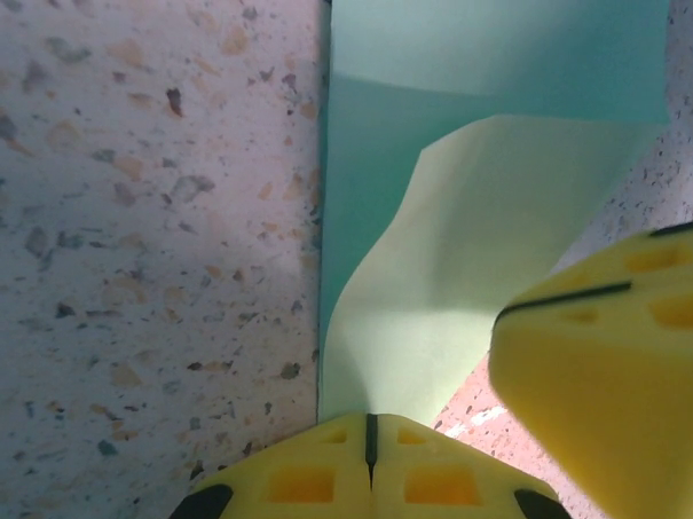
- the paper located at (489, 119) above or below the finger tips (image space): above
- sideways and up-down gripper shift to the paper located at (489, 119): right: 2.4 cm and up: 5.9 cm
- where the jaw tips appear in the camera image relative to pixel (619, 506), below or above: above
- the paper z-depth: 9.3 cm
